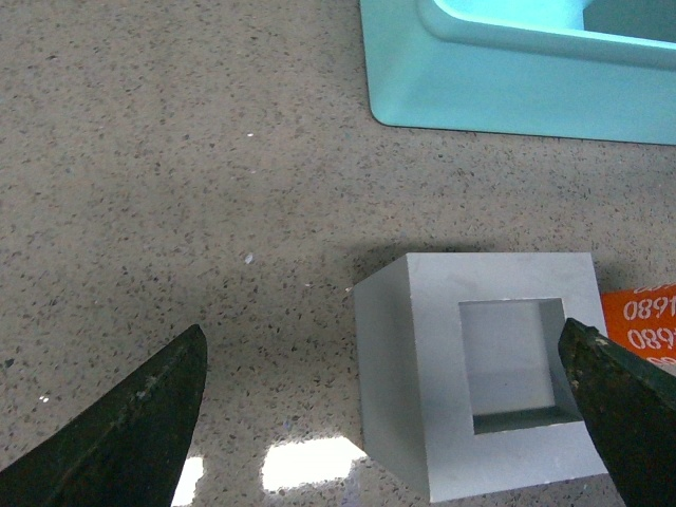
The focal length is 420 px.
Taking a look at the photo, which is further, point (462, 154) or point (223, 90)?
point (462, 154)

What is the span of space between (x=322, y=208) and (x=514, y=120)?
5.38 inches

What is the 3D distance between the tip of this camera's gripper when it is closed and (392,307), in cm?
8.0

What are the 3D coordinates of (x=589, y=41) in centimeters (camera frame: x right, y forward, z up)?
(11.2, 18.5, 9.7)

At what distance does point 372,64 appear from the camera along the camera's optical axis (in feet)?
0.835

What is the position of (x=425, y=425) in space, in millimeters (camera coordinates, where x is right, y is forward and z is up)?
(32, 152, -60)

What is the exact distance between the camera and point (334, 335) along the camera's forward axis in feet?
0.759

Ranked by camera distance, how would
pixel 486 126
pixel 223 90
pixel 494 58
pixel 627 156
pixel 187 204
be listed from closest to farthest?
1. pixel 494 58
2. pixel 187 204
3. pixel 223 90
4. pixel 486 126
5. pixel 627 156

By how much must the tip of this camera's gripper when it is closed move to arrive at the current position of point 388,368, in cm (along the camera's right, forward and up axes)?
(1.2, 8.4, -2.9)

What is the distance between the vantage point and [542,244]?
0.278m

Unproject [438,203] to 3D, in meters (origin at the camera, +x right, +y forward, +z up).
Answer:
(0.064, 0.266, 0.036)

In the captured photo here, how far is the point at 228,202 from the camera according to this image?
9.20 inches

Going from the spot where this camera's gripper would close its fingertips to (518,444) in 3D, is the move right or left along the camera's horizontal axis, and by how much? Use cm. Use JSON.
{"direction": "right", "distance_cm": 5.8}

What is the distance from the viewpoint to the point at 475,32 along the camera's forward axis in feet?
0.579

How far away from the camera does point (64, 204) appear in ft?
0.699

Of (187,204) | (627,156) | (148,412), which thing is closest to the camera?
(148,412)

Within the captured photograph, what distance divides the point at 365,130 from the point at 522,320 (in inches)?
5.87

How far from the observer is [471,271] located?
0.557ft

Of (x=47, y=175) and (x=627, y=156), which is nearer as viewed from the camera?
(x=47, y=175)

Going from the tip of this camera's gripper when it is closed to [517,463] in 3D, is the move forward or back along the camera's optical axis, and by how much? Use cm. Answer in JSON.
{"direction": "forward", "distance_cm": 5.4}

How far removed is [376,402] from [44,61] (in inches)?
9.95

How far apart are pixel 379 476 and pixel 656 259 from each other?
25.0cm

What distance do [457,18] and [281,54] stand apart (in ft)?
0.431

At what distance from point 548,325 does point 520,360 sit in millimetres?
20

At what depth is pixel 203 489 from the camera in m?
0.199

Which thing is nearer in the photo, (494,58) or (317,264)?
(494,58)

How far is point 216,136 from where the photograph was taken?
24.1cm
